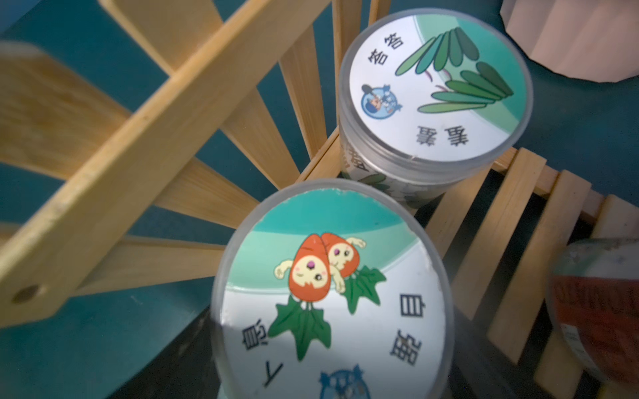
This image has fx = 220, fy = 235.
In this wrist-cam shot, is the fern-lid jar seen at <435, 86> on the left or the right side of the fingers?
right
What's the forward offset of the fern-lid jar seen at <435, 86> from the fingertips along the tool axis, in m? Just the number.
0.042
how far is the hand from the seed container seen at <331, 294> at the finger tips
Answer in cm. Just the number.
2.6
